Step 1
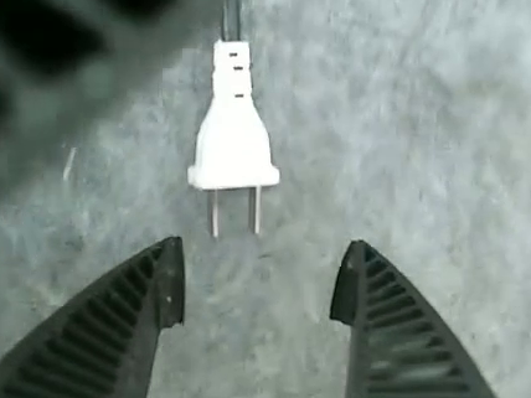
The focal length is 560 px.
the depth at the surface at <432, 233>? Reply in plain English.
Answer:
Close to 7.1in.
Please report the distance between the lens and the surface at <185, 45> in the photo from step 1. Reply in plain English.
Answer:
The surface at <185, 45> in the photo from step 1 sits about 5.7in away.
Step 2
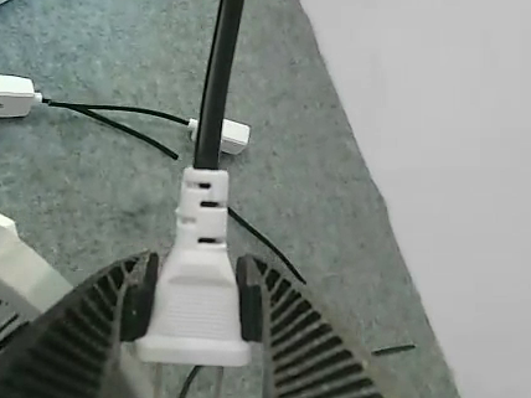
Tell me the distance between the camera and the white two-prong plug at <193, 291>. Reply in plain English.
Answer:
About 5.1in from the camera.
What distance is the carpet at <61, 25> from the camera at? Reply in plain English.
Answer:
The carpet at <61, 25> sits about 19.0in away.
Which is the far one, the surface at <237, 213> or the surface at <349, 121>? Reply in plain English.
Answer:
The surface at <349, 121> is the more distant one.
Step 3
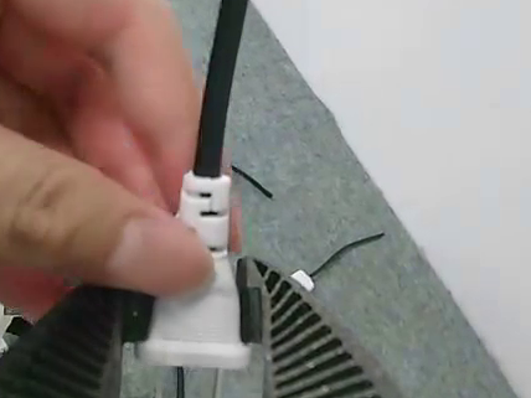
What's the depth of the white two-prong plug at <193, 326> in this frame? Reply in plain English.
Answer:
Maybe 4.7in.
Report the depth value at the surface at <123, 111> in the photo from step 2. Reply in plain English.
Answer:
Approximately 18.5in.
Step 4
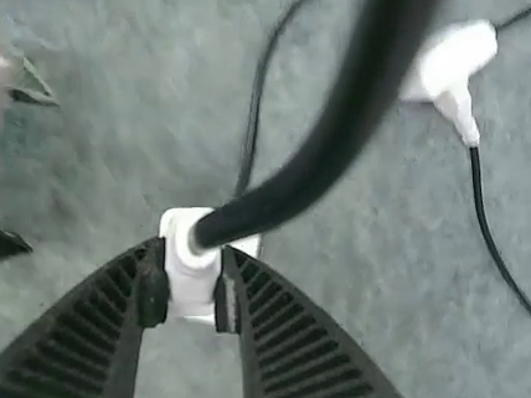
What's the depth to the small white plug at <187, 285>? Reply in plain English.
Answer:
Somewhere near 5.0in.
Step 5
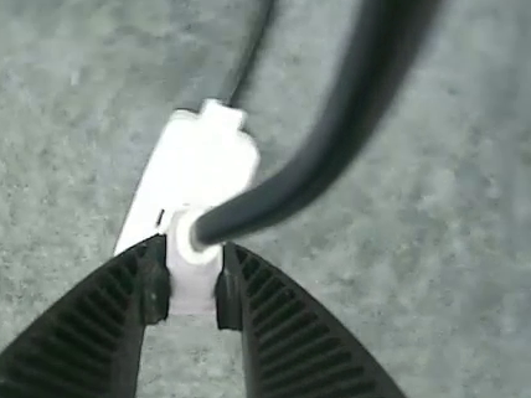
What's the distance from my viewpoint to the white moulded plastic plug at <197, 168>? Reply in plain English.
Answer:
About 6.2in from the camera.
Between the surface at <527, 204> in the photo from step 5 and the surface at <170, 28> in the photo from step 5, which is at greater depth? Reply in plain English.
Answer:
It's the surface at <527, 204> in the photo from step 5.
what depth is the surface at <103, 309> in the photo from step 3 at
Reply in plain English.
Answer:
It's 4.1in away.
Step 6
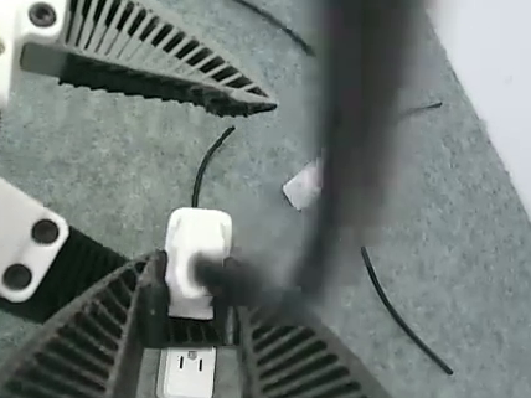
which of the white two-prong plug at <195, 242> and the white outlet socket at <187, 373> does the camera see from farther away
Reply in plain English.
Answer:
That's the white outlet socket.
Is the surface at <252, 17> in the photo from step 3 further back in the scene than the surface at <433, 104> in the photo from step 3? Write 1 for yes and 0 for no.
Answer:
1
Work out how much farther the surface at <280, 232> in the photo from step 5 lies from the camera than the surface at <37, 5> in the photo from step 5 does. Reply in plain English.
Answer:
Estimated 1.5in.
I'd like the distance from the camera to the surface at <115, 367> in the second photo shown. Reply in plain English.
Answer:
It's about 3.8in away.
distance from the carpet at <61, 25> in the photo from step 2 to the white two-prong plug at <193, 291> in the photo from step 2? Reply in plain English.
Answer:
16.8in or so.
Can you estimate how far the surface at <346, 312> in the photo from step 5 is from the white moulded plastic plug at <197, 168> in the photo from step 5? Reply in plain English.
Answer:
About 3.3in.
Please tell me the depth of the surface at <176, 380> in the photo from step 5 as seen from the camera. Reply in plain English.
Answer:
I'd say 8.4in.
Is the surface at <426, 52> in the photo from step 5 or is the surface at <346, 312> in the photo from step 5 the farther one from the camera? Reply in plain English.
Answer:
The surface at <346, 312> in the photo from step 5 is the more distant one.
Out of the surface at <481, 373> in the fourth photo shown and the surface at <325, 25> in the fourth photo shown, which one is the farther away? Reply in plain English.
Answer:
I'd go with the surface at <481, 373> in the fourth photo shown.
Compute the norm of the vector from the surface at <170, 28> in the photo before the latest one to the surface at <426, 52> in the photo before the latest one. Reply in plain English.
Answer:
Around 2.9in, point to point.
